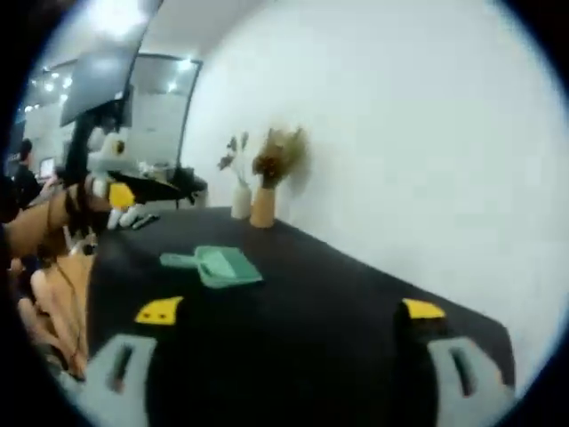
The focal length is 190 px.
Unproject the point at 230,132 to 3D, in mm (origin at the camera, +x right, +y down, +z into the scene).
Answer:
(-385, -517, 1044)

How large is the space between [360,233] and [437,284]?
28.6 cm

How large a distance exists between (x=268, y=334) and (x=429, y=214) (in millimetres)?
453

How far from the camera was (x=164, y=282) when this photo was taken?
0.923 ft

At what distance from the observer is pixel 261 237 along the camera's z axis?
584 millimetres

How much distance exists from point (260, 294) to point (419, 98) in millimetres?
625

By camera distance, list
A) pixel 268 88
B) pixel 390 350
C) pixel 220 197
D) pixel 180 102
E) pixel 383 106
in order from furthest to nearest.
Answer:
pixel 180 102
pixel 220 197
pixel 268 88
pixel 383 106
pixel 390 350

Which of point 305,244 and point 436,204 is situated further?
point 305,244

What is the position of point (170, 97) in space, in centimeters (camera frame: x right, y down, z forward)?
(-153.7, -147.9, 163.0)

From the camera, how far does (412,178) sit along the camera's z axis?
41.0cm

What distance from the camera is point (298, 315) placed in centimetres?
29.0

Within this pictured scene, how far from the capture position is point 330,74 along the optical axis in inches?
21.06

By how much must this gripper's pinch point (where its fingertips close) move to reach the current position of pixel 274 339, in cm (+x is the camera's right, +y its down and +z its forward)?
(-3.8, 12.9, 10.4)

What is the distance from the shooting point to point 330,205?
1.989 feet

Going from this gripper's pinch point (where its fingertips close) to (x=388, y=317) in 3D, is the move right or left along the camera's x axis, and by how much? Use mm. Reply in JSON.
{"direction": "right", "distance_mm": 182}

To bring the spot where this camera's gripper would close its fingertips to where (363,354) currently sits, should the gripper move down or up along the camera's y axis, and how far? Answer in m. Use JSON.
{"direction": "down", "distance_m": 0.159}

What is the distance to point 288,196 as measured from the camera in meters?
0.738

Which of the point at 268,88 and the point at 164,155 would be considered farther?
the point at 164,155

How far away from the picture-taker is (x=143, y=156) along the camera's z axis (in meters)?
1.685

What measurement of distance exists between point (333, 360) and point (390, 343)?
11.2 cm

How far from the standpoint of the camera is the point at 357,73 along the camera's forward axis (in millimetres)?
463

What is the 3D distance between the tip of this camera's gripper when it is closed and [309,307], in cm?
22.2

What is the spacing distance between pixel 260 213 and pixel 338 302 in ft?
1.321

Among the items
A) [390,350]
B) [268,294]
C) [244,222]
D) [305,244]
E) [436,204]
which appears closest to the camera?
[390,350]

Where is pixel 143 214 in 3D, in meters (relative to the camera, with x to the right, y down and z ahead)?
(-0.528, 0.001, 0.510)

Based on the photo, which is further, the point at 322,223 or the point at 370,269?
the point at 322,223

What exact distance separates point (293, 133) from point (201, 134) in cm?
126.0
